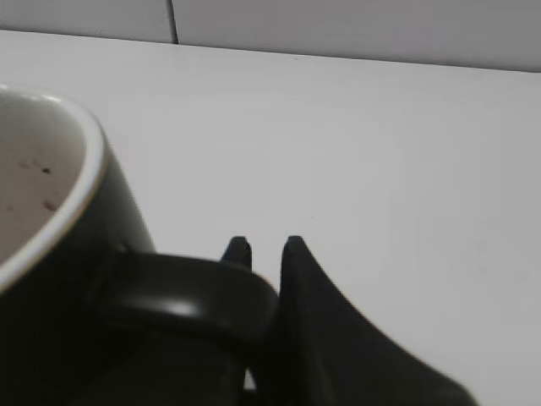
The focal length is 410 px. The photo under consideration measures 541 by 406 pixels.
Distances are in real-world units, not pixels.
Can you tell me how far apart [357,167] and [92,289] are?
158mm

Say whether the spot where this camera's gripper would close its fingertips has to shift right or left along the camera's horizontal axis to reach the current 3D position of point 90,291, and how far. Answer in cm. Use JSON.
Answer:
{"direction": "left", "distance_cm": 3.2}

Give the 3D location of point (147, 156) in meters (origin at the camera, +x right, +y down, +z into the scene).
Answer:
(-0.066, -0.016, 0.221)

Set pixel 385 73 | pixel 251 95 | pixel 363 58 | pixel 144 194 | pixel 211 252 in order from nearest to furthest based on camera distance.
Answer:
pixel 211 252 → pixel 144 194 → pixel 251 95 → pixel 385 73 → pixel 363 58

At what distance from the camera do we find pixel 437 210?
186 mm

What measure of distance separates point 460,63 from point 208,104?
18.6 cm

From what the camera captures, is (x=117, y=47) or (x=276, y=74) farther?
(x=117, y=47)

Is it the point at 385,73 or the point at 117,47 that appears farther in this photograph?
the point at 117,47

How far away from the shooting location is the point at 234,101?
267 millimetres

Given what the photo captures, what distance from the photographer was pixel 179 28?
335mm

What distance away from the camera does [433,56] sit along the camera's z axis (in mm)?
307

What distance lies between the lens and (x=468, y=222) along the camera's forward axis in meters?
0.180

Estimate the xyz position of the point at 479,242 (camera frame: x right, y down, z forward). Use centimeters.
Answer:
(8.5, 2.2, 17.1)

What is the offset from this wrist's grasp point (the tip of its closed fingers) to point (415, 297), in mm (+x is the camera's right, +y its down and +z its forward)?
(53, 14, 31)

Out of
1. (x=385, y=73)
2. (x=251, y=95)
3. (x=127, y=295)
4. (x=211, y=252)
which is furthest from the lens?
(x=385, y=73)

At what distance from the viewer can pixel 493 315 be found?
14.6 cm

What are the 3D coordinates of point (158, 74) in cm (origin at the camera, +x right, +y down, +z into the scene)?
(-8.2, -8.1, 29.9)

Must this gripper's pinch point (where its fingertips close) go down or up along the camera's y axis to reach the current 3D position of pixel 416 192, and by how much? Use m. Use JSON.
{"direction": "up", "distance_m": 0.023}

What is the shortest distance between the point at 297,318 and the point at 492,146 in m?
0.184

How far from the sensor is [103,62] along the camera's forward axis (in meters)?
0.315

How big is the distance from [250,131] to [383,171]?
0.079m

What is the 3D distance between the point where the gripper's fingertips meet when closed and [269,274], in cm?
4.1

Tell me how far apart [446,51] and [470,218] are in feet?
0.555

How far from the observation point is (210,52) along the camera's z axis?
328 mm

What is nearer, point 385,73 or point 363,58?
point 385,73

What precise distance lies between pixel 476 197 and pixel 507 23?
0.159 meters

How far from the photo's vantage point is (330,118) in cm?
24.9
